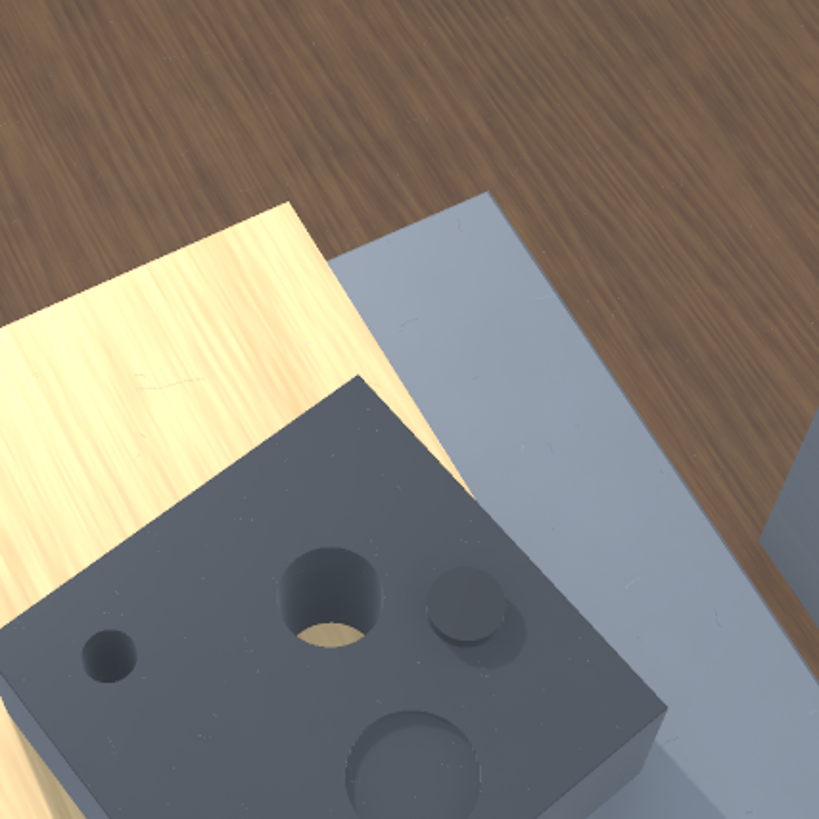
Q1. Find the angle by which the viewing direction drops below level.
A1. 62 degrees

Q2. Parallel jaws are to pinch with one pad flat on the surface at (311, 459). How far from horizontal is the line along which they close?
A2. 90 degrees

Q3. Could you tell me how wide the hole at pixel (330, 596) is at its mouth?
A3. 40 millimetres

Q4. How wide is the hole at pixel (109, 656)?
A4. 20 millimetres

